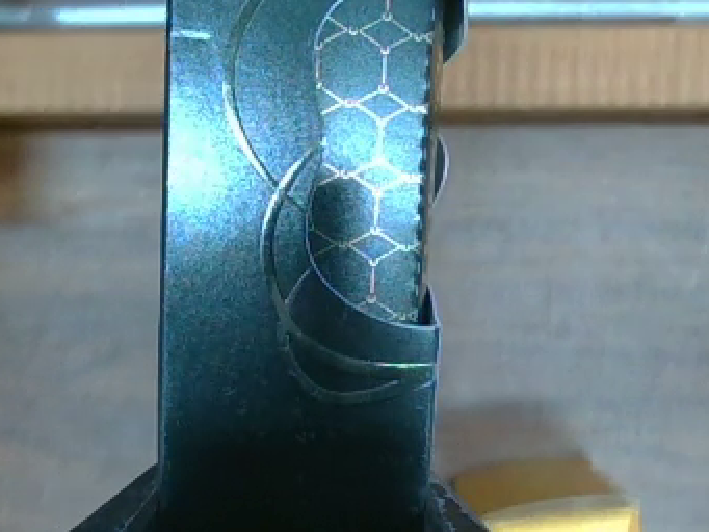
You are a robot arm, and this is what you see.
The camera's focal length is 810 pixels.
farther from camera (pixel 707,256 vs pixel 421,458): Pixel 707,256
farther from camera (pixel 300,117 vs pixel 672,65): Pixel 672,65
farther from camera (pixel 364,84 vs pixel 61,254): Pixel 61,254
